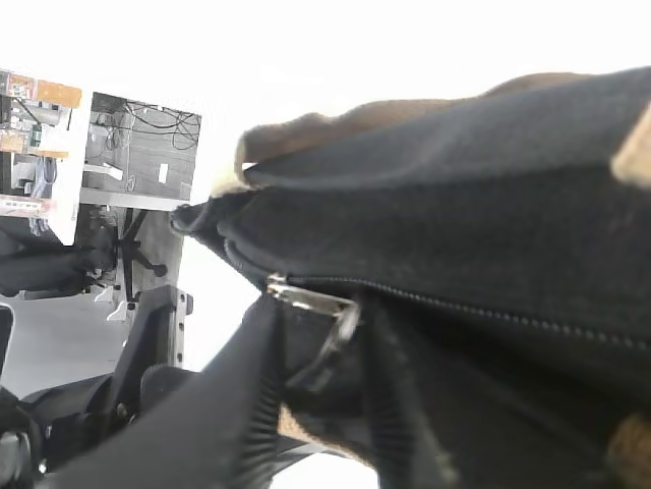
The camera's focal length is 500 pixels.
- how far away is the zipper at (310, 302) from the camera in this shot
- About 4.4 inches
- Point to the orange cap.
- Not found
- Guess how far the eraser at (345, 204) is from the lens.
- No eraser visible
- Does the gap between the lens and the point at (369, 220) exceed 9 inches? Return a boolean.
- False
